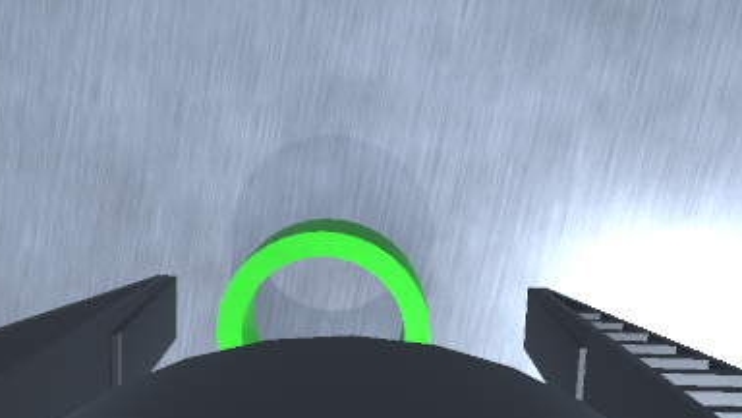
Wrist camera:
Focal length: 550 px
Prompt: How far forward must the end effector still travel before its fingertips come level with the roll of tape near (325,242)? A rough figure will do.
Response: 4 inches

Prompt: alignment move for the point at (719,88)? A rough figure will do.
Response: right 7 inches, up 2 inches

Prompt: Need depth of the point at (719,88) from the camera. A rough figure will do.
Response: 10 inches

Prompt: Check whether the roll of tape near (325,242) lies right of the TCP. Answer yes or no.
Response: no

